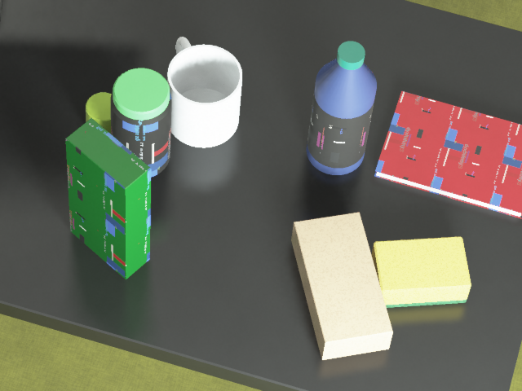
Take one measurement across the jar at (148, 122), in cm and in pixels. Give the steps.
True size ≈ 6.7 cm
Opposite edges: (111, 122), (170, 122)
Size in the image = 170 - 111 = 59 px
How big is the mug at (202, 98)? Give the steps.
True size ≈ 12.1 cm
Opposite edges: (199, 147), (207, 44)
Size in the image = √((207 - 199)² + (147 - 44)²) = 103 px
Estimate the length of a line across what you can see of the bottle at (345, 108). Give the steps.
True size ≈ 6.7 cm
Opposite edges: (312, 103), (371, 112)
Size in the image = √((371 - 312)² + (112 - 103)²) = 60 px
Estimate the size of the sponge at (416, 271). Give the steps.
True size ≈ 10.3 cm
Opposite edges: (376, 274), (468, 269)
Size in the image = √((468 - 376)² + (274 - 269)²) = 92 px
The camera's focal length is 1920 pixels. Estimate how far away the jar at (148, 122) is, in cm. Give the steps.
Distance from the camera = focal length × true size / size in the image = 1920 × 6.7 / 59 = 218.0 cm
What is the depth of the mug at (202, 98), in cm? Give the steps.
Distance from the camera = focal length × true size / size in the image = 1920 × 12.1 / 103 = 225.6 cm
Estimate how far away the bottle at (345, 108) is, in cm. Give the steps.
Distance from the camera = focal length × true size / size in the image = 1920 × 6.7 / 60 = 214.4 cm
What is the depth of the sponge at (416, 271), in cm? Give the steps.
Distance from the camera = focal length × true size / size in the image = 1920 × 10.3 / 92 = 215.0 cm
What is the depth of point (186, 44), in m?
2.238
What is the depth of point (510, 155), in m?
2.260
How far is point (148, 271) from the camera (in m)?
2.161
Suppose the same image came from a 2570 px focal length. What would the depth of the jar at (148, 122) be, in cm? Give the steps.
Distance from the camera = focal length × true size / size in the image = 2570 × 6.7 / 59 = 291.8 cm
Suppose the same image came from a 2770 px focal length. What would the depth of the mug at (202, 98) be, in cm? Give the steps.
Distance from the camera = focal length × true size / size in the image = 2770 × 12.1 / 103 = 325.4 cm
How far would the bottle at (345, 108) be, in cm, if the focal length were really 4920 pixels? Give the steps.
Distance from the camera = focal length × true size / size in the image = 4920 × 6.7 / 60 = 549.4 cm
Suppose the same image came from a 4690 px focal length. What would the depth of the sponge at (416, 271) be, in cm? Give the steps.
Distance from the camera = focal length × true size / size in the image = 4690 × 10.3 / 92 = 525.1 cm
